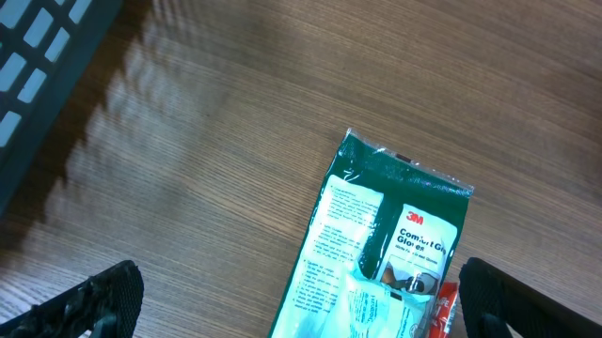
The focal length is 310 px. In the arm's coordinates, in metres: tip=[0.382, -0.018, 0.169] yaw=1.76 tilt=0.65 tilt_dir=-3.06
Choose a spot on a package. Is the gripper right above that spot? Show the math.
Package: at (388, 219)
Going straight down, the gripper lands at: (282, 246)
Error right in the picture ≈ 0.091 m
Error up in the picture ≈ 0.025 m
Picture right, in the arm's axes = (cos(yaw), sin(yaw)) = (cos(1.76), sin(1.76)) = (-0.188, 0.982)
Picture up, in the arm's axes = (-sin(yaw), cos(yaw)) = (-0.982, -0.188)
Move = error right × picture right + error up × picture up = 0.091 × (-0.188, 0.982) + 0.025 × (-0.982, -0.188) = (-0.042, 0.085) m
New position = tip + move = (0.382, -0.018) + (-0.042, 0.085) = (0.340, 0.067) m
Length of the move = √((-0.042)² + 0.085²) = 0.095 m
Lined up (within 0.02 m)? 0.095 ≥ 0.02, so no
